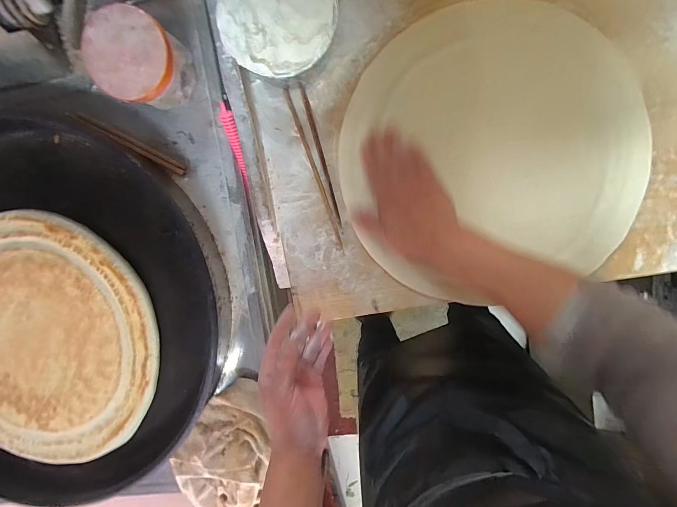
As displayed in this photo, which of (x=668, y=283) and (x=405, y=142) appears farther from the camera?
(x=668, y=283)

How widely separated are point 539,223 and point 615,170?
11.0cm

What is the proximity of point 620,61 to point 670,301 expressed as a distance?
0.494 m

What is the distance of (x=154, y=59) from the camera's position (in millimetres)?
356

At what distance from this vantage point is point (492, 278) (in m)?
0.365

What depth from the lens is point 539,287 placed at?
333 mm

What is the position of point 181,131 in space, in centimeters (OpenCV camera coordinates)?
(-22.2, -17.2, 45.0)

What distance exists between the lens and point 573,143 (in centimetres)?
42.9

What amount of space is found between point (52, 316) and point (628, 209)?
796mm

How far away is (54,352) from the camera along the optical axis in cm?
46.3

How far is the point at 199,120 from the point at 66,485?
819 millimetres

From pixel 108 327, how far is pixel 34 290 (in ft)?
0.399

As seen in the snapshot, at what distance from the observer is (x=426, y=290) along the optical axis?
436 mm

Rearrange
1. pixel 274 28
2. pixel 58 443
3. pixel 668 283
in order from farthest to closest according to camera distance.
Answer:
pixel 668 283
pixel 58 443
pixel 274 28

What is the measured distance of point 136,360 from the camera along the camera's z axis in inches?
18.04

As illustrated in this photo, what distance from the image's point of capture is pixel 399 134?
16.49 inches

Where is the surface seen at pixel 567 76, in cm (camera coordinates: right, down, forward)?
(28.6, -22.1, 41.4)

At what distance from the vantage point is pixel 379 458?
541 millimetres

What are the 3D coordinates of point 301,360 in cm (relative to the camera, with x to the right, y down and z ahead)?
(-4.6, 13.1, 39.9)

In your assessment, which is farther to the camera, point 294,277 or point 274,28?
point 294,277

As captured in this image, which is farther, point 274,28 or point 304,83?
point 304,83

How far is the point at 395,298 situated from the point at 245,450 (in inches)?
12.10

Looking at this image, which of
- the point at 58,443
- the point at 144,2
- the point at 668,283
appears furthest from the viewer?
the point at 668,283
